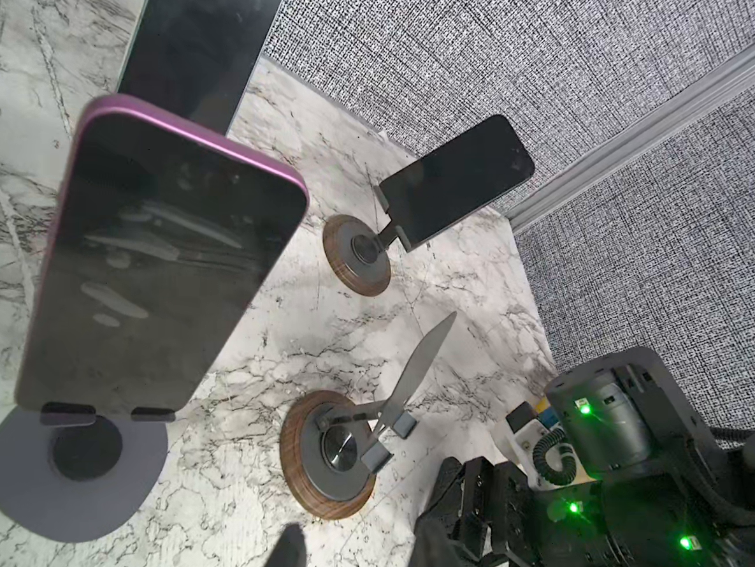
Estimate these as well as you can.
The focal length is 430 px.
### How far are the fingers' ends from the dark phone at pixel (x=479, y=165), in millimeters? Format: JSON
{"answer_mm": 379}

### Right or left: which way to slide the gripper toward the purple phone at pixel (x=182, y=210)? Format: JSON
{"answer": "left"}

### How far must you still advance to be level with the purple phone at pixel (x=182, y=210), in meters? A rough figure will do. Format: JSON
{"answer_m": 0.07}

